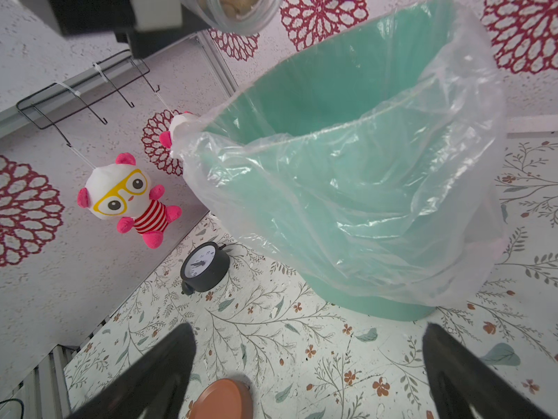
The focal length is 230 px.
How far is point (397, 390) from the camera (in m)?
0.246
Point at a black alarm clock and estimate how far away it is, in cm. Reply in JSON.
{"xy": [206, 264], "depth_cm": 45.7}
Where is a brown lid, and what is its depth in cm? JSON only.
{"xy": [225, 400], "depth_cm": 29.0}
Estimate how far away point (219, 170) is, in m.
0.146
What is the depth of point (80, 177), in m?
0.530
